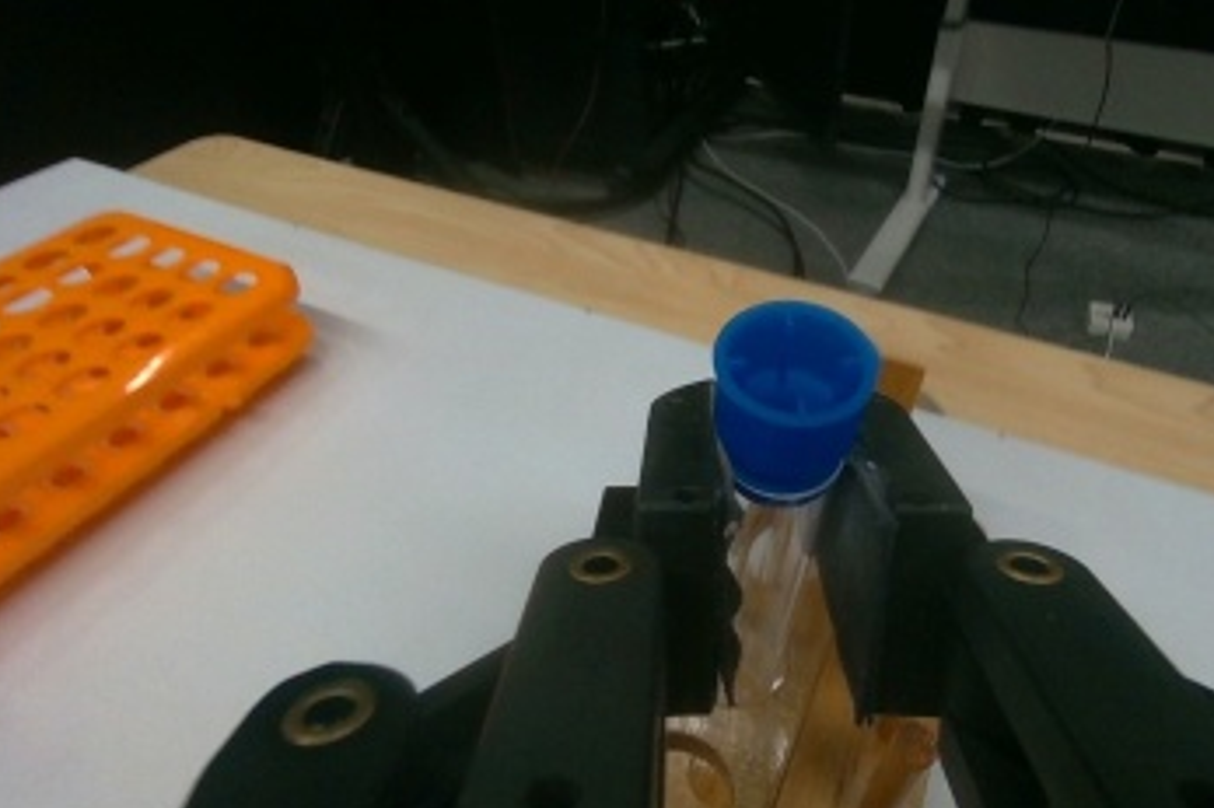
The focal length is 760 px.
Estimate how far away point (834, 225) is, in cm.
164.7
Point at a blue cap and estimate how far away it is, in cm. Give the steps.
Location: (795, 362)
Opposite edges: (795, 302), (795, 501)
Size in the image = 501 - 302 = 199 px
Actual size ≈ 2.1 cm
Distance = focal length * actual size / size in the image = 760 * 2.1 / 199 = 8.0 cm
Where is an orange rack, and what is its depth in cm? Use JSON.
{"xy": [131, 327], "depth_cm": 29.4}
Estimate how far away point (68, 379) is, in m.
0.274
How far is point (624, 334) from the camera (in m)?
0.367
